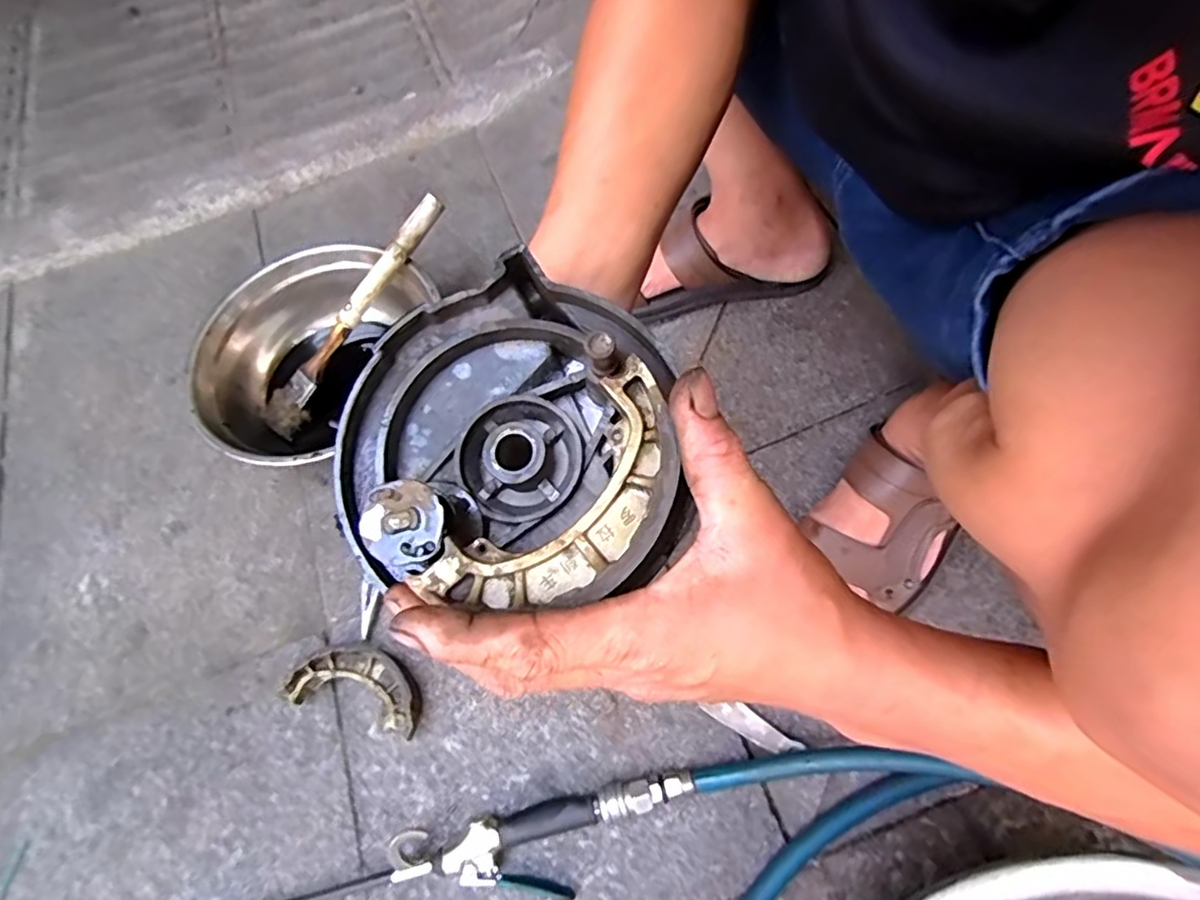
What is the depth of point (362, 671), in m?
0.507
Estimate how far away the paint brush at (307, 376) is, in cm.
63.2
